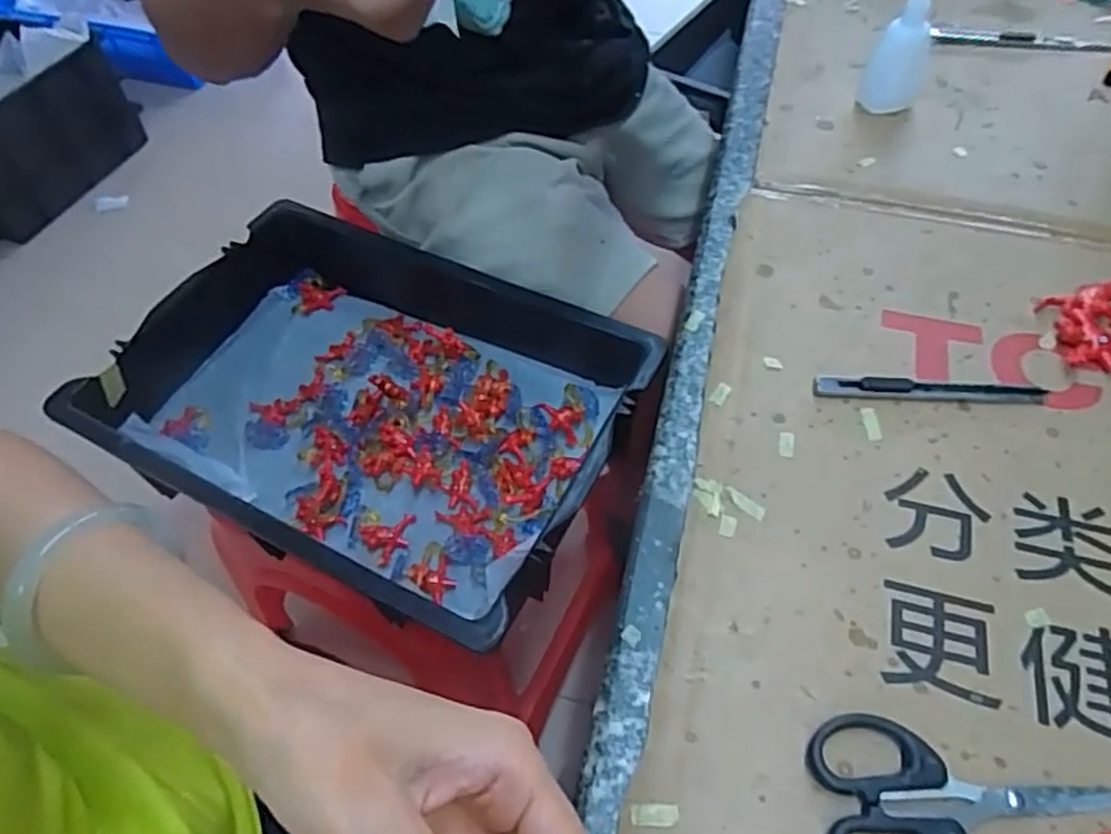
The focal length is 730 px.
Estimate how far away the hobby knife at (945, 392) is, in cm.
40.2
